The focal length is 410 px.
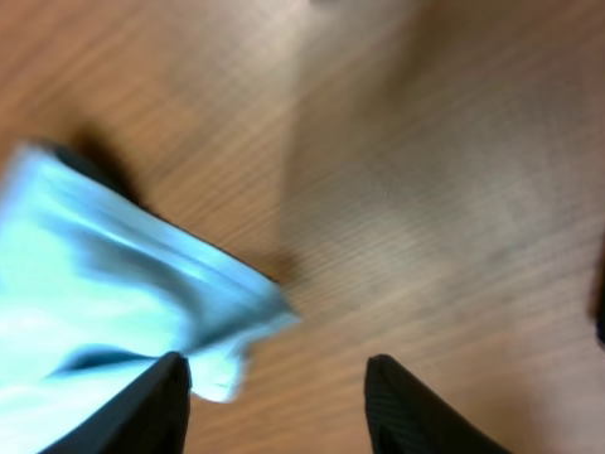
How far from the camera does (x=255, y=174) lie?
0.475 feet

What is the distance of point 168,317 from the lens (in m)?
0.158

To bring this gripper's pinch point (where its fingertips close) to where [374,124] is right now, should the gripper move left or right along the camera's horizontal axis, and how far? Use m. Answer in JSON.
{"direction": "right", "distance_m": 0.029}

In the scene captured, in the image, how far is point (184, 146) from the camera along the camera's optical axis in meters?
0.143

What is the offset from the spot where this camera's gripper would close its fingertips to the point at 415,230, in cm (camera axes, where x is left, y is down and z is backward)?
(-4.6, -3.3, -5.3)

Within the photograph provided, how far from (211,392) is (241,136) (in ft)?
0.376

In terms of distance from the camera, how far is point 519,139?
12.6cm

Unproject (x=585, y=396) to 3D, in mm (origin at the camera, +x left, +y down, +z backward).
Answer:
(-119, 71, -179)

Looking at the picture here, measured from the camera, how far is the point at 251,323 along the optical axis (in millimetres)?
169

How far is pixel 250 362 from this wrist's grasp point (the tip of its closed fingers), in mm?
112

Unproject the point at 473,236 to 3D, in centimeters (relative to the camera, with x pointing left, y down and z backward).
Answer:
(-5.9, 0.3, -14.6)

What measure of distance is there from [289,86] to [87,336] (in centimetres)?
12.9

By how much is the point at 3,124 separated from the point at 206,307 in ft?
0.348

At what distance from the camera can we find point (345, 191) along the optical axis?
14.3cm

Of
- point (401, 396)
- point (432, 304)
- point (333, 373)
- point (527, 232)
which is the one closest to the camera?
point (401, 396)

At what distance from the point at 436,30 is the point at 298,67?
0.130ft

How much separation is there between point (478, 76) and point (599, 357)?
124 millimetres

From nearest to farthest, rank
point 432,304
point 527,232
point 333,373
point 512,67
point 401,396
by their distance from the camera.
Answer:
point 401,396 → point 512,67 → point 527,232 → point 432,304 → point 333,373

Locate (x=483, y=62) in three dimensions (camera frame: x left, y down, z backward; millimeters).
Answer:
(-50, -46, -116)

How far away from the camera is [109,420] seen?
0.060 meters

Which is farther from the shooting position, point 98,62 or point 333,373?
point 333,373

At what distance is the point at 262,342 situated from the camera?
0.192 metres

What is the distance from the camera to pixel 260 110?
132 millimetres

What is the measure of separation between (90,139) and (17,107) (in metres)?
0.029

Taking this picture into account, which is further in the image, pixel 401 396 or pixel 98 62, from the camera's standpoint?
pixel 98 62

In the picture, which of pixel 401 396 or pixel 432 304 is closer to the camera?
pixel 401 396

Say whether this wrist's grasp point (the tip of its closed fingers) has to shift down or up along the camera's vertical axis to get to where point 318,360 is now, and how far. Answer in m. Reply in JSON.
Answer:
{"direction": "down", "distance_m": 0.028}
